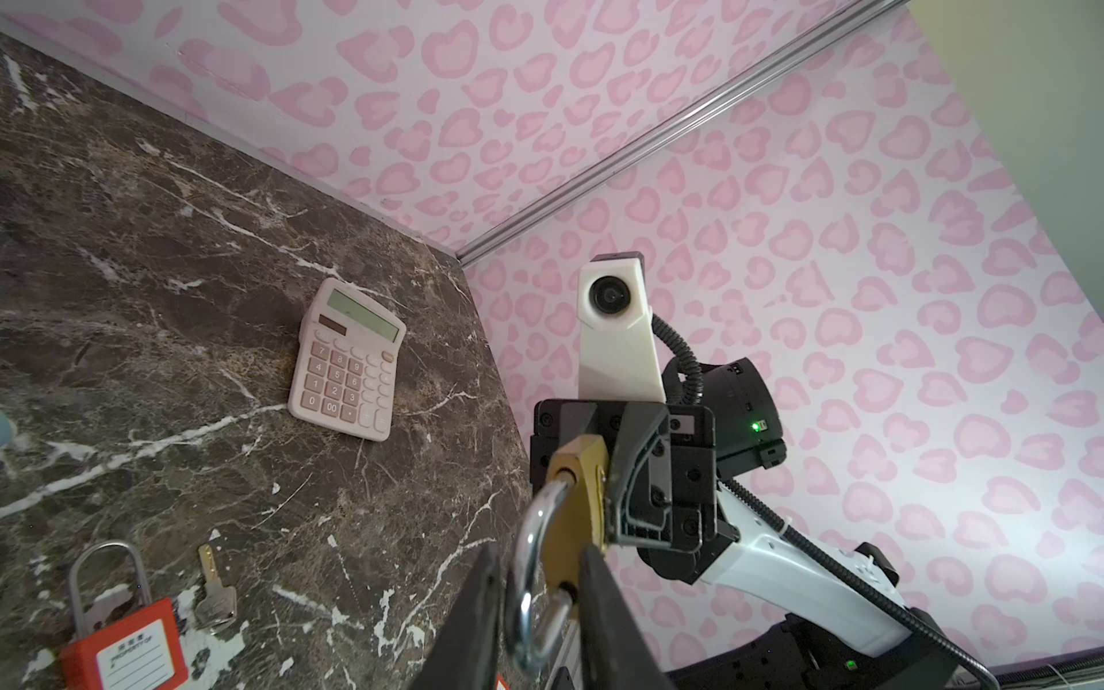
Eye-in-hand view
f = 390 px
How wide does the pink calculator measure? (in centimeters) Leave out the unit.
11.3

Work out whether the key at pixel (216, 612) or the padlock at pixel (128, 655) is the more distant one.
key

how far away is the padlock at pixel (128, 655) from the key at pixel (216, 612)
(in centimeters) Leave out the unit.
5.4

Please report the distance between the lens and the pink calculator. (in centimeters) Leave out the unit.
43.5

